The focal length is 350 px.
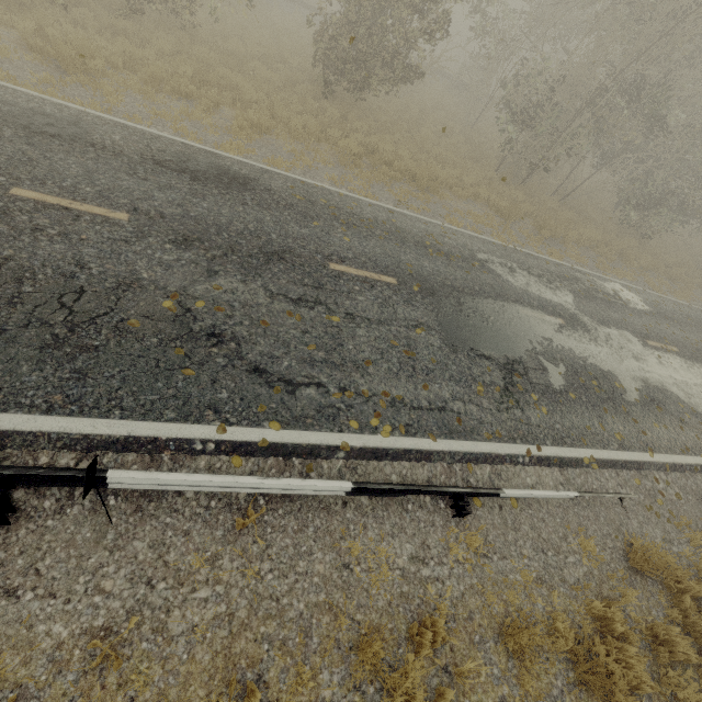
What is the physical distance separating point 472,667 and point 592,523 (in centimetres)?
352

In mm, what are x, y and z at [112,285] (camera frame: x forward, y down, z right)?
(4836, -899, -3287)

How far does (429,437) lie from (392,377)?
1.09 metres

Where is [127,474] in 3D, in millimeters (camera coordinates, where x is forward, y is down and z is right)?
(3299, 1160, -2098)

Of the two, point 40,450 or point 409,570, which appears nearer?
point 40,450

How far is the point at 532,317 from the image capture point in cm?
873

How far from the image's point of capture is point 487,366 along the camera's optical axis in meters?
6.83

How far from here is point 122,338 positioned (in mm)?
4445

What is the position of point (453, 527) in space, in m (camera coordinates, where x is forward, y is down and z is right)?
(4.75, 2.38, 1.39)

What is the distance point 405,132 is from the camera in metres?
15.9

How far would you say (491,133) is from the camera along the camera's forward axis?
22.3 metres

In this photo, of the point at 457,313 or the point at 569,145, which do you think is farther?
the point at 569,145

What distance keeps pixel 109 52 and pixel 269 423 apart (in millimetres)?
12208

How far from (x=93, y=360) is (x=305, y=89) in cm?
1360

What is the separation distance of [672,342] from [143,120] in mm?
16331

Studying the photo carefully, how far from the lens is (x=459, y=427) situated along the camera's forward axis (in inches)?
224

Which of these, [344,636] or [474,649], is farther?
[474,649]

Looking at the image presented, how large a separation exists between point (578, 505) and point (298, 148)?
37.1ft

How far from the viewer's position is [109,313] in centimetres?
458

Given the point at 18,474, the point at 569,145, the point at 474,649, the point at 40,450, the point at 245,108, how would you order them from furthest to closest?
1. the point at 569,145
2. the point at 245,108
3. the point at 474,649
4. the point at 40,450
5. the point at 18,474

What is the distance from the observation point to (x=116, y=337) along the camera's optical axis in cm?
443

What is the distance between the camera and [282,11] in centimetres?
2236

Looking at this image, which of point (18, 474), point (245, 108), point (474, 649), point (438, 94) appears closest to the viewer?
point (18, 474)
